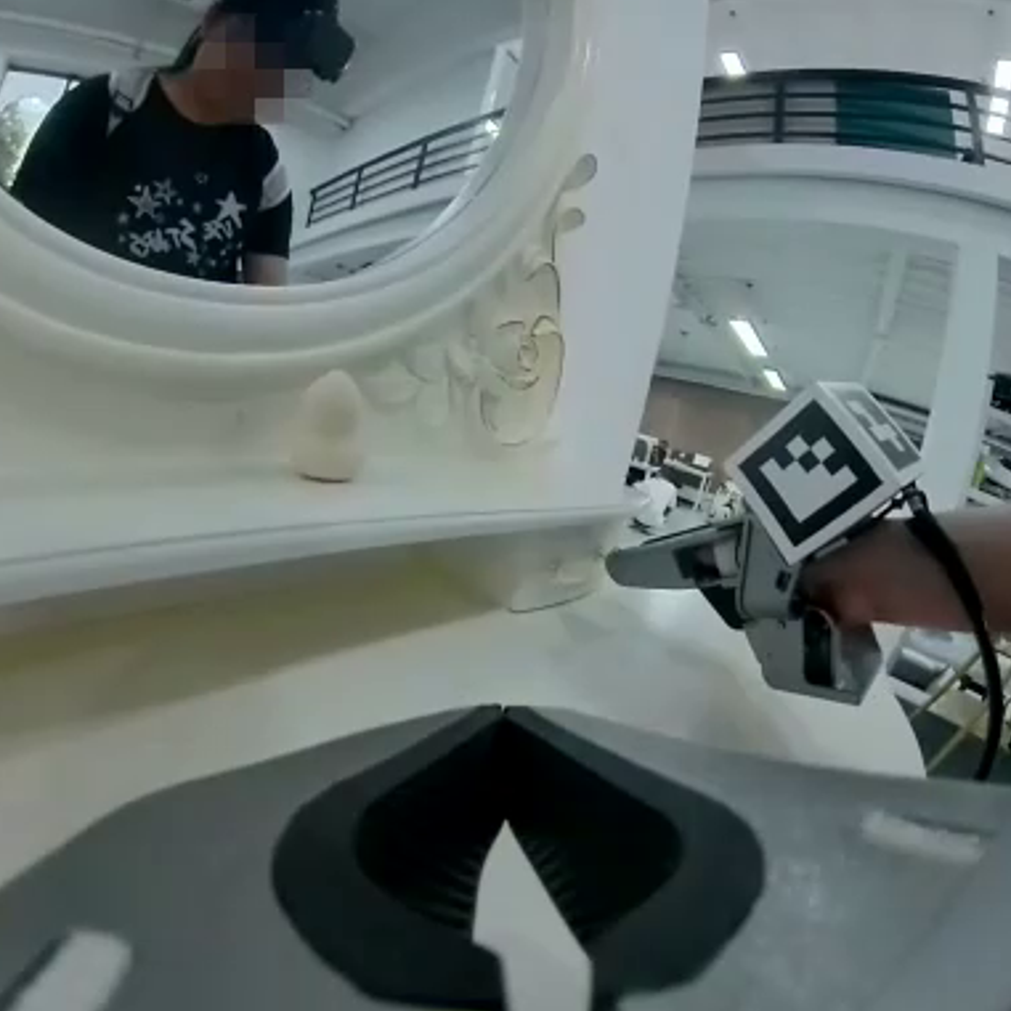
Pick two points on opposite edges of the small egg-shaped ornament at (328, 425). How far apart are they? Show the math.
True size ≈ 3.5 cm
Endpoints: (296, 423), (362, 428)
Size in the image = √((362 - 296)² + (428 - 423)²) = 66 px
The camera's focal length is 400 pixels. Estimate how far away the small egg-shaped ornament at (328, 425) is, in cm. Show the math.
Distance = focal length · true size / size in the image = 400 · 3.5 / 66 = 21.2 cm
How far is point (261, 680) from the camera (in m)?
0.174
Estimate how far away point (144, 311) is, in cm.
14.1
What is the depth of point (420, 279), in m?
0.243
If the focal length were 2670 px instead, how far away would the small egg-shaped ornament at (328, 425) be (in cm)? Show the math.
Distance = focal length · true size / size in the image = 2670 · 3.5 / 66 = 141.6 cm
